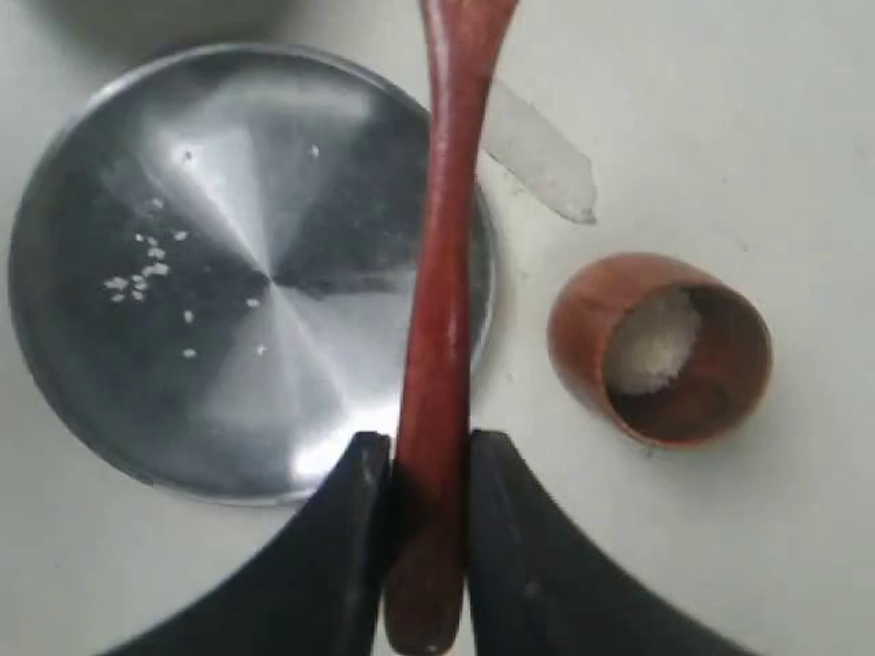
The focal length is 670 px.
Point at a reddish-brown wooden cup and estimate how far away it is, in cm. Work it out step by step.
Location: (721, 381)
Endpoints: (566, 285), (752, 409)
Apparent size = √((752 − 566)² + (409 − 285)²) = 224 px
Physical size ≈ 8.6 cm
Depth = focal length × physical size / apparent size = 670 × 8.6 / 224 = 25.7 cm
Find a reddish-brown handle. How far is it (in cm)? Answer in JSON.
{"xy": [466, 30], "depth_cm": 10.6}
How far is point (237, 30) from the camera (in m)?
0.29
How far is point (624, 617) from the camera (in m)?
0.07
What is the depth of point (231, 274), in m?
0.30
